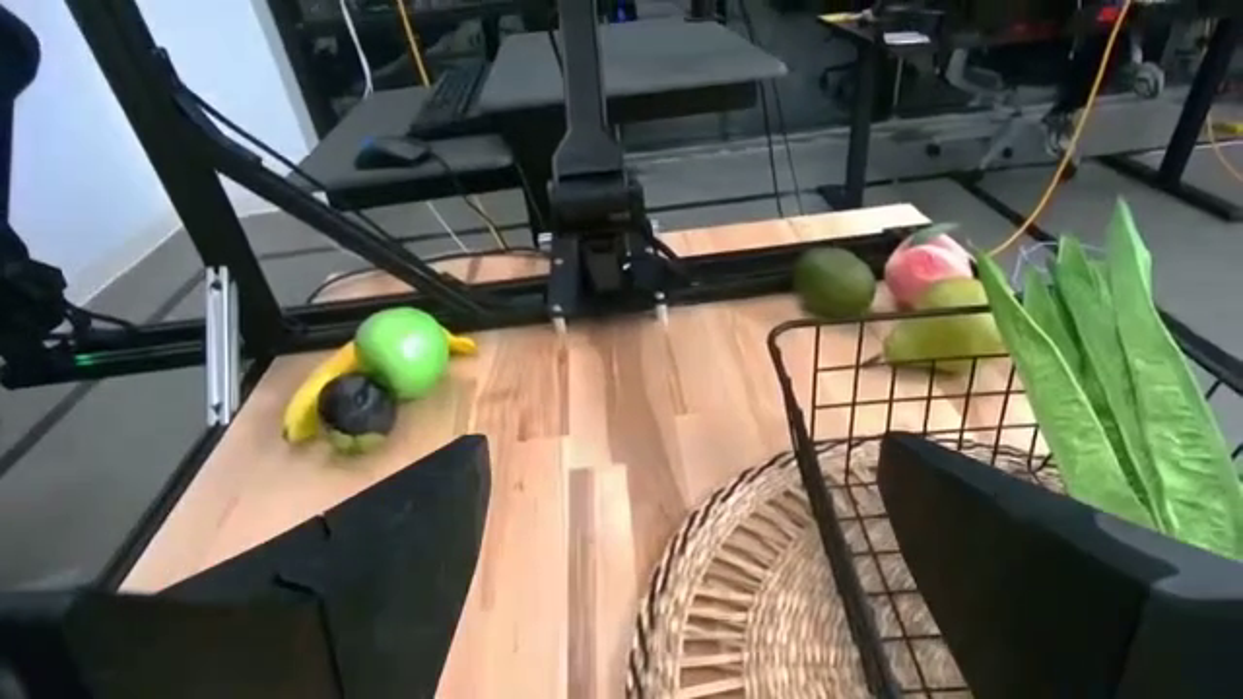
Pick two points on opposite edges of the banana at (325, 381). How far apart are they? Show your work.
True size: about 9.7 cm
Endpoints: (289, 439), (351, 342)
Size in pixels = sqrt((351 - 289)^2 + (439 - 342)^2) = 115 px
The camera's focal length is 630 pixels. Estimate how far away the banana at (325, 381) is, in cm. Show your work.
Depth = focal length * true size / size in pixels = 630 * 9.7 / 115 = 53.1 cm
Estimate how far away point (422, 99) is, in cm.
127.6
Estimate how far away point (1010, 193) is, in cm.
297.5
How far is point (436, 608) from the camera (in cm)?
8.3
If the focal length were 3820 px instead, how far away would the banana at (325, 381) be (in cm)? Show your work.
Depth = focal length * true size / size in pixels = 3820 * 9.7 / 115 = 322.2 cm
